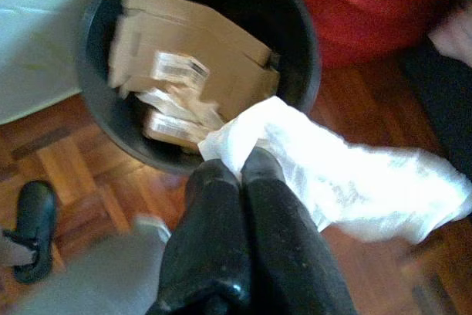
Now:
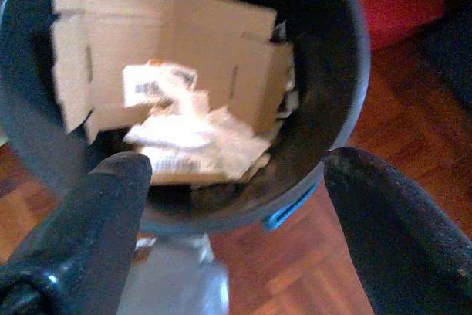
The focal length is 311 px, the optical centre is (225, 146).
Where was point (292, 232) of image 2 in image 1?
hidden
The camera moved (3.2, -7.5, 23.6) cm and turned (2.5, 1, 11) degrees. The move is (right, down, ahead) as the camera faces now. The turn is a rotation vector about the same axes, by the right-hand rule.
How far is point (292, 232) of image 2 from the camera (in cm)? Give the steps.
Same point in image 1: hidden, so can't triangulate
Estimated depth ~ 51.2 cm
